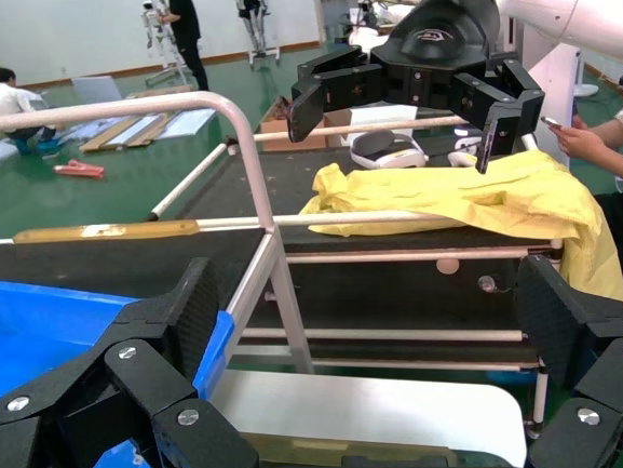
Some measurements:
Input: Does the spot at pixel x=474, y=433 appear deeper in the image than the spot at pixel x=504, y=280? Answer yes or no.
Output: no
Input: How much depth separates the spot at pixel x=63, y=331 from the spot at pixel x=466, y=270, in cm?
Output: 94
Input: Estimate depth: the spot at pixel x=412, y=302. Give it in cm.
Output: 141
Input: how far away is the spot at pixel x=472, y=276 from the camera in this shot
Give it in cm.
Output: 149
Input: how far away is the spot at pixel x=420, y=155 from the camera in this shot
Give it in cm.
Output: 134
Input: I'd like to know the distance between the spot at pixel x=412, y=302 and the spot at pixel x=420, y=155. Give it in cm.
Output: 44
Input: Compute the norm of the vector from the spot at pixel x=466, y=270 to the spot at pixel x=474, y=433. Give it in cm.
Output: 94
